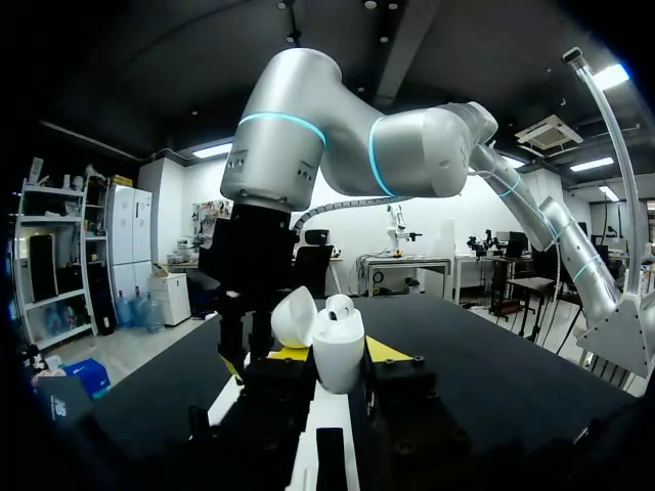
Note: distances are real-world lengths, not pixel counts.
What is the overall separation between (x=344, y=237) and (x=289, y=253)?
2.895 metres

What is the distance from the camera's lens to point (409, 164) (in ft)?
0.621

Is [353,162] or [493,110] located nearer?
[353,162]

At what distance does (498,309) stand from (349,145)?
9.874ft

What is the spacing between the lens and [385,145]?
0.193 meters

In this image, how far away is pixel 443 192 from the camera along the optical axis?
0.661ft

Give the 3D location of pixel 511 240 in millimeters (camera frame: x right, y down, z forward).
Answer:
(2091, -207, 2077)

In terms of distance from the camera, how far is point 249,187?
0.159 m

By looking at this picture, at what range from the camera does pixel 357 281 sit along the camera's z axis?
3.086 m

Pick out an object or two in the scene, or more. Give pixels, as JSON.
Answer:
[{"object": "case", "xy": [338, 353]}]

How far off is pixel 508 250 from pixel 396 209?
159.0 centimetres

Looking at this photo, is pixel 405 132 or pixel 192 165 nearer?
pixel 405 132

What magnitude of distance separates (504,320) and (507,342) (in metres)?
2.525

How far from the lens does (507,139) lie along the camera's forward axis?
2776 mm

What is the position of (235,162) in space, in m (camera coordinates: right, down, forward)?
(-0.095, -0.085, 0.161)

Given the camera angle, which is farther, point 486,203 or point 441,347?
point 486,203

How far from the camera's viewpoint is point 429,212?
3135 millimetres

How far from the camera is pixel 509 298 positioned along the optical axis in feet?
8.838
